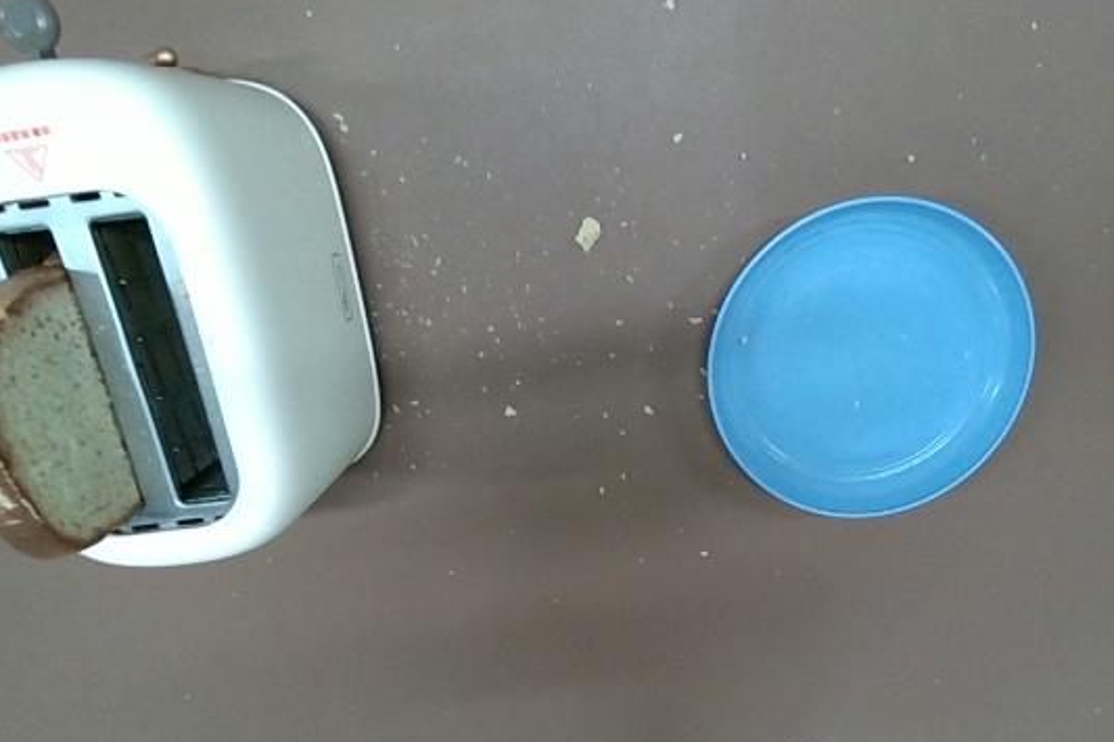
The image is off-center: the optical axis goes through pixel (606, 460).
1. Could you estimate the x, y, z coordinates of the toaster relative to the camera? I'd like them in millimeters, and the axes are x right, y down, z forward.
[-175, -111, 327]
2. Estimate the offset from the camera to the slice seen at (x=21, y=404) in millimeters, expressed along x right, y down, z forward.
[-221, -21, 303]
